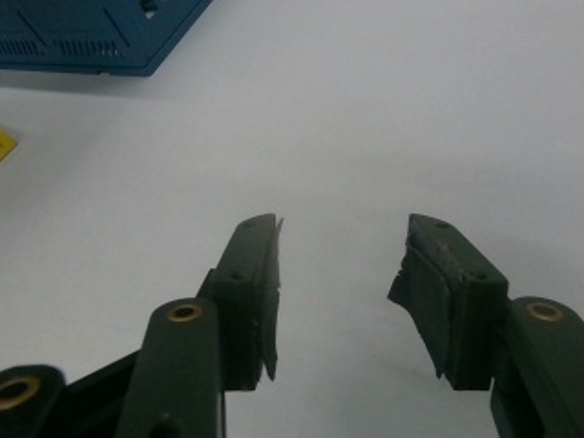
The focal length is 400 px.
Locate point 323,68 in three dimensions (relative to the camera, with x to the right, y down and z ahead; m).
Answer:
(0.018, -0.085, 0.223)

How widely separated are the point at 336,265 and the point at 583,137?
0.367ft

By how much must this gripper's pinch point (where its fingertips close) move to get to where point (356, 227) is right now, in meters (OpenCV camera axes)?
(0.014, -0.003, 0.049)

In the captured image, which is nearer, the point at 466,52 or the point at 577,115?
the point at 577,115

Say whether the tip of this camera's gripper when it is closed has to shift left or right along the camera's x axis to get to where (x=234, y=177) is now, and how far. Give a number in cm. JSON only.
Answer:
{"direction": "left", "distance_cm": 4.1}

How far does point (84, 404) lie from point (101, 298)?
5.02 inches

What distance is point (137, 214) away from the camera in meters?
0.200

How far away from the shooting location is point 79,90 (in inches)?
11.16

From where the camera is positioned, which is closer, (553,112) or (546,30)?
(553,112)

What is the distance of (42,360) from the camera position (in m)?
0.168

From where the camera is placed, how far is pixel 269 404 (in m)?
0.133

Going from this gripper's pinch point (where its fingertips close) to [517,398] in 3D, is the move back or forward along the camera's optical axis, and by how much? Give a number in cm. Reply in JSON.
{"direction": "back", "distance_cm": 4.9}

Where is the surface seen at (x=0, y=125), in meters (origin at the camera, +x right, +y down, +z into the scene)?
(-0.206, -0.067, 0.286)

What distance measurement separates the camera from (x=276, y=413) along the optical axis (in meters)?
0.131

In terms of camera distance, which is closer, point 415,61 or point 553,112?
point 553,112

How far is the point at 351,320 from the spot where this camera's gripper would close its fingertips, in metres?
0.042

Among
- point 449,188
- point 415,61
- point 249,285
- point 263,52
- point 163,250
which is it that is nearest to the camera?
point 249,285

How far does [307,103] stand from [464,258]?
15.3 centimetres

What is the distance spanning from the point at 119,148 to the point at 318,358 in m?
0.171

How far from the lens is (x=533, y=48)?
0.618 ft

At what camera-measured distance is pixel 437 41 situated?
211mm

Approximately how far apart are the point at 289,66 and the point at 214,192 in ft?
0.306

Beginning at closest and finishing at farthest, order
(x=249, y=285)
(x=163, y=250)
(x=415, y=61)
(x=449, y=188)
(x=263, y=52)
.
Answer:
(x=249, y=285)
(x=449, y=188)
(x=163, y=250)
(x=415, y=61)
(x=263, y=52)

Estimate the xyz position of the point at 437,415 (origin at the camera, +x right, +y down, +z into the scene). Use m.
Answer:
(0.044, 0.059, 0.117)

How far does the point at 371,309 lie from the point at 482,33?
0.528 ft

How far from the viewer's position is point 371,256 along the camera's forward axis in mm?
152

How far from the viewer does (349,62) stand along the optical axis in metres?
0.219
